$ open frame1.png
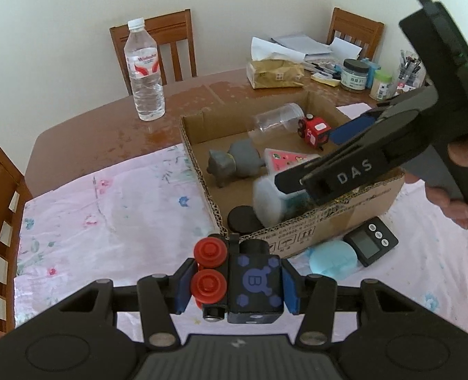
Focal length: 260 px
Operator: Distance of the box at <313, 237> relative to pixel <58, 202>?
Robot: 39.9 centimetres.
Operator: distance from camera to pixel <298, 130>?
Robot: 41.8 centimetres.
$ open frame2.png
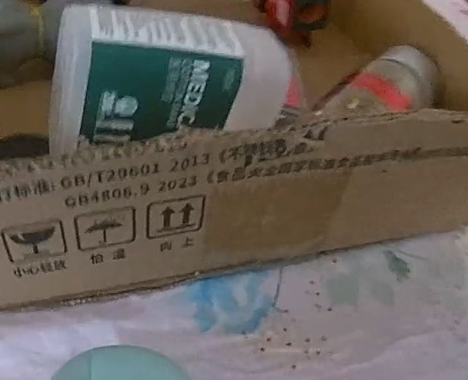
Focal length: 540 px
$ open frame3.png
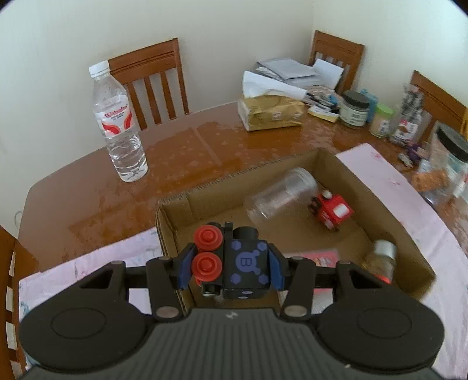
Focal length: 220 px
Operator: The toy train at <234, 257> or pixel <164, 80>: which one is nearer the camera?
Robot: The toy train at <234, 257>.
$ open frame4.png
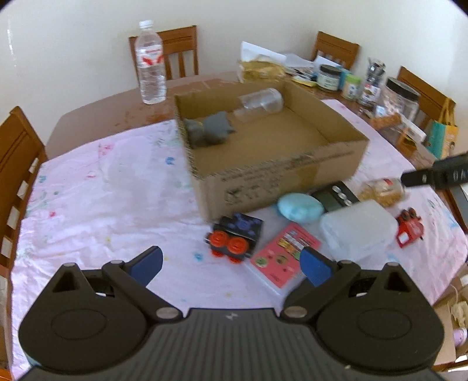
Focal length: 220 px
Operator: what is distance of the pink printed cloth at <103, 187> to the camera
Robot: 29.7 centimetres.
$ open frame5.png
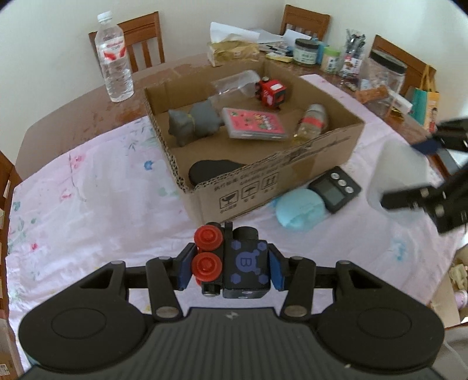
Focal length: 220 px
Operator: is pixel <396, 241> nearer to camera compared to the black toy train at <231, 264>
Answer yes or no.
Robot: No.
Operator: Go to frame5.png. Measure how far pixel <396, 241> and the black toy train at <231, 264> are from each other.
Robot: 23.9 centimetres.
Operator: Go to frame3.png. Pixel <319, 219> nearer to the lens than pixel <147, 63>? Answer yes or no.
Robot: Yes.
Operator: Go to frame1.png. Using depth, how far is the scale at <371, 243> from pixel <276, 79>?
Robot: 45.3 centimetres.
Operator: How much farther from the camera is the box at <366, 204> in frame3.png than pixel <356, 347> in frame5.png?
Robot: 20.8 centimetres.
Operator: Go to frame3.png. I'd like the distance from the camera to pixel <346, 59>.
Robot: 95.8 centimetres.
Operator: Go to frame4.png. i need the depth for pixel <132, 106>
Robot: 49.4 centimetres.
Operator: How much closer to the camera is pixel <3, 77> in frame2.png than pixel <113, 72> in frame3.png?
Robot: 52.3 centimetres.
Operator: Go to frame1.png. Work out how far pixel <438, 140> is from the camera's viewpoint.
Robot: 10.5 centimetres.
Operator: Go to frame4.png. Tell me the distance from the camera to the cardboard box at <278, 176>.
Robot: 24.6 centimetres.
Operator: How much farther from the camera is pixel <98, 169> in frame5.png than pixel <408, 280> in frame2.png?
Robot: 5.4 centimetres.
